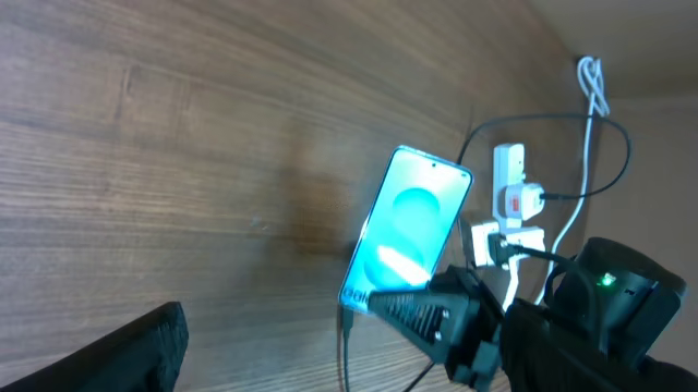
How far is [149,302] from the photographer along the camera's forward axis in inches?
9.59

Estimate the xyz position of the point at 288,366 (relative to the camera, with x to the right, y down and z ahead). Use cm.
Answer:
(-5.6, 15.6, 32.4)

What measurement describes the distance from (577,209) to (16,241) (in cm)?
89.1

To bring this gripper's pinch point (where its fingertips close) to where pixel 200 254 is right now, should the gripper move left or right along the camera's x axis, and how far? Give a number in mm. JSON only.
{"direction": "left", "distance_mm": 110}

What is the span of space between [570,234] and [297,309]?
693 mm

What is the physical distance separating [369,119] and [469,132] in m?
0.184

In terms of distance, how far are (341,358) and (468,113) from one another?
339mm

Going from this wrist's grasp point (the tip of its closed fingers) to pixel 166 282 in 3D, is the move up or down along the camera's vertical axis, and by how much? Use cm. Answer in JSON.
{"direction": "down", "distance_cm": 2.7}

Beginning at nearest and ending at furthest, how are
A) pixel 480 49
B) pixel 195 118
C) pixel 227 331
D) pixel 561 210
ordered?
pixel 195 118 < pixel 227 331 < pixel 480 49 < pixel 561 210

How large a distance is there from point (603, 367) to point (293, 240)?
269 mm

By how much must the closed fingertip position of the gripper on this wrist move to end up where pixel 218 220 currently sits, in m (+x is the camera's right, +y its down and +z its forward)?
(-0.099, -0.016, 0.174)

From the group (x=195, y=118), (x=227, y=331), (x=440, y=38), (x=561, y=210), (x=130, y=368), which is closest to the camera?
(x=130, y=368)

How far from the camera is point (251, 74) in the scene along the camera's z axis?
0.897 ft

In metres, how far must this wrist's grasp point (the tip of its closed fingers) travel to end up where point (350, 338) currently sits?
0.299

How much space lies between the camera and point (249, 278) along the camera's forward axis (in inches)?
11.41

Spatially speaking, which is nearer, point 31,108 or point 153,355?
point 153,355

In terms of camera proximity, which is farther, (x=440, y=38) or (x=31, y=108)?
(x=440, y=38)

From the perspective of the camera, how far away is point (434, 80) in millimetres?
415

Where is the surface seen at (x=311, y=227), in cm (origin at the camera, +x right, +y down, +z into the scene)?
(-3.5, 2.7, 32.4)

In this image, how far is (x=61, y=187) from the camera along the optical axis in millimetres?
207

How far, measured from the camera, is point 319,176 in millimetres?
324

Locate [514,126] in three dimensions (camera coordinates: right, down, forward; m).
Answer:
(0.257, -0.110, 0.550)

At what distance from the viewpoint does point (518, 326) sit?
87mm

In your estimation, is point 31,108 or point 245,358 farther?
point 245,358

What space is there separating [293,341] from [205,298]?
98 mm

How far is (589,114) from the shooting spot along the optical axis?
74.8 centimetres

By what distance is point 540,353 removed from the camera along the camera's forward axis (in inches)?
3.05
